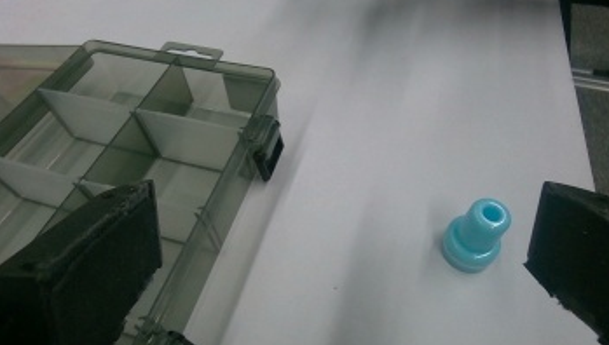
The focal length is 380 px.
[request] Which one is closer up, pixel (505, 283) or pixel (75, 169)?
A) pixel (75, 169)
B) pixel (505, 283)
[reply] B
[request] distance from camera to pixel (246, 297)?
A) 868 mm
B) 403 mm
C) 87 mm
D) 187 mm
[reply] D
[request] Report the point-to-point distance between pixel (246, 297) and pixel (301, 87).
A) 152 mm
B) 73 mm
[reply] A
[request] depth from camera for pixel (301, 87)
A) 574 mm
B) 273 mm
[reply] B
